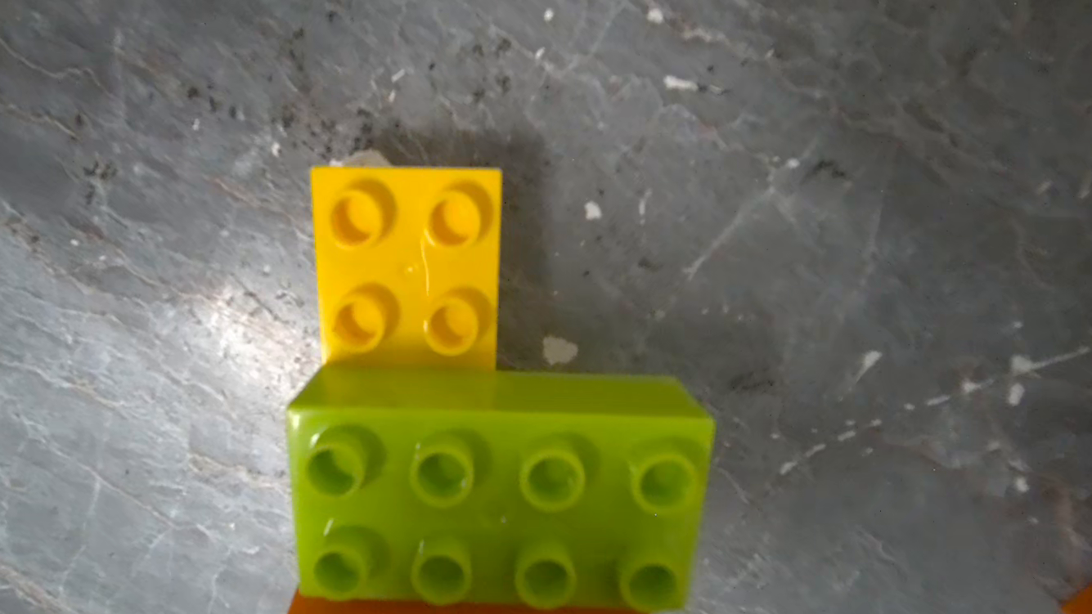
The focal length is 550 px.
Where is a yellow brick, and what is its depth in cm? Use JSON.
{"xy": [406, 225], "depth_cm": 9.1}
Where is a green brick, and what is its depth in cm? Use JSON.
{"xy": [477, 484], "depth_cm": 8.5}
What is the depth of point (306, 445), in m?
0.083
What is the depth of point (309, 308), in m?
0.117
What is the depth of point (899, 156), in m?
0.104
